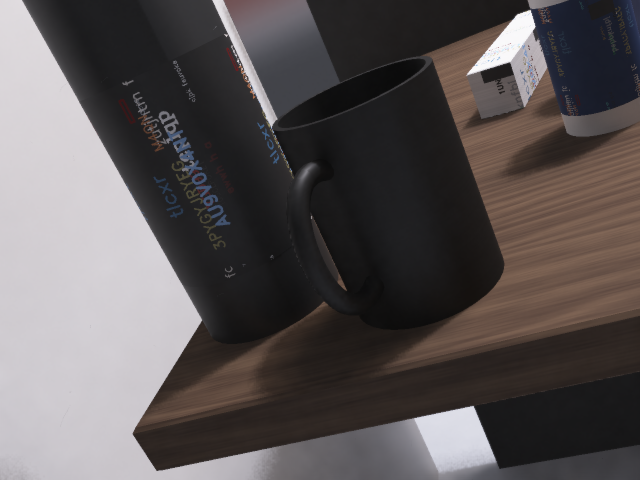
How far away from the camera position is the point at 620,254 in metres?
0.300

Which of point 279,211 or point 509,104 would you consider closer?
point 279,211

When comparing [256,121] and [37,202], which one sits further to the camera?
[37,202]

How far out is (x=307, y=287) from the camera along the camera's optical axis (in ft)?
1.227

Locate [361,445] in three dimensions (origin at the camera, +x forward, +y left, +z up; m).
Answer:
(1.002, -0.063, -0.311)

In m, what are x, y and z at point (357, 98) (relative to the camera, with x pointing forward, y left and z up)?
(0.351, -0.020, 0.075)

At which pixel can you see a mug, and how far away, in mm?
(388, 199), 290 mm

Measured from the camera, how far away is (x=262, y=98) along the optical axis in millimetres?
1044

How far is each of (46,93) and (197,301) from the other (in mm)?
297

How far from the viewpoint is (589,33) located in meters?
0.405

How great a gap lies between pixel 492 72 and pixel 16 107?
1.266 ft

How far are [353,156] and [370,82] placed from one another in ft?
0.260

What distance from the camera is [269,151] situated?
360 millimetres

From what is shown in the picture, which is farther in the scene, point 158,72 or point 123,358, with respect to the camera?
point 123,358

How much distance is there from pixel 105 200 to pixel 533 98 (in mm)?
387

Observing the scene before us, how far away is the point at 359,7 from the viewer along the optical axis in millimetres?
960

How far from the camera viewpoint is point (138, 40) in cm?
31.4

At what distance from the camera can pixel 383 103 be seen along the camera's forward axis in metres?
0.276
